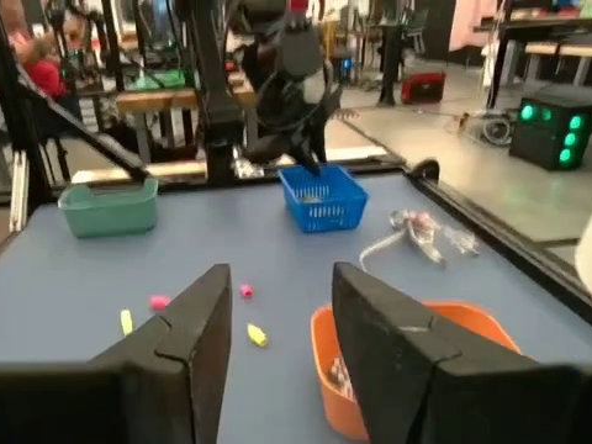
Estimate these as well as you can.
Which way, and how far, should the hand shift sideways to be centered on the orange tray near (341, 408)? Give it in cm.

Right 6.1 cm

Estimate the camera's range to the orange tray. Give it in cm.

29.8 cm

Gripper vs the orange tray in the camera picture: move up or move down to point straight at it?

Down

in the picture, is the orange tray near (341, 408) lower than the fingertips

Yes

